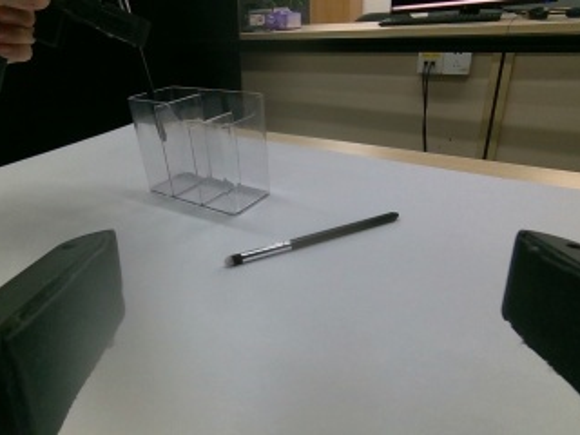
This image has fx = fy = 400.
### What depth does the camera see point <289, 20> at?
177.2 cm

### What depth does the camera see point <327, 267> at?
28.8 cm

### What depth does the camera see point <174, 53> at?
117.0 cm

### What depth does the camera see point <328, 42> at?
120.5 cm

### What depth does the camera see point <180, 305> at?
25.8 cm

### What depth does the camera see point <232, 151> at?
34.1 cm

